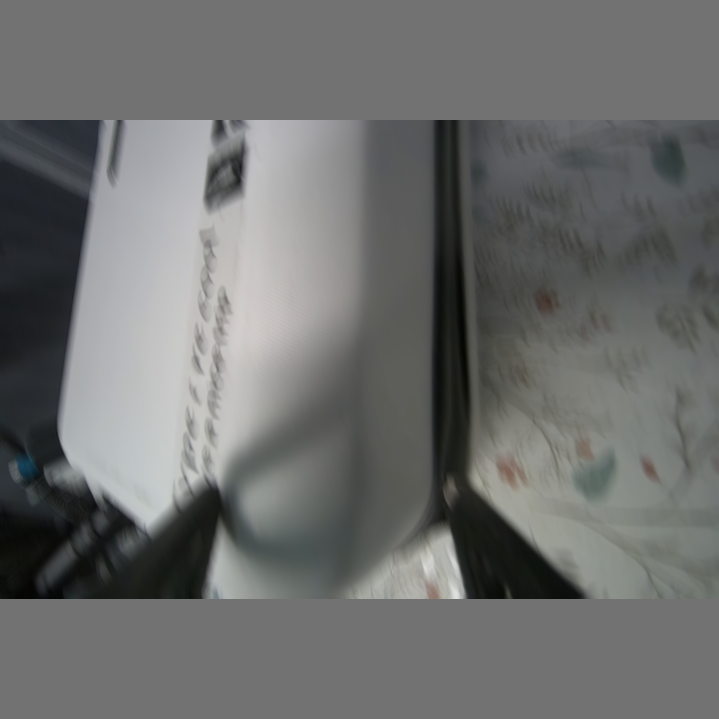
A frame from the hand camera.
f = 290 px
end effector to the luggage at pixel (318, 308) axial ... 0.9 in.
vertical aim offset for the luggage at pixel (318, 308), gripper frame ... Up: 2.1 in.
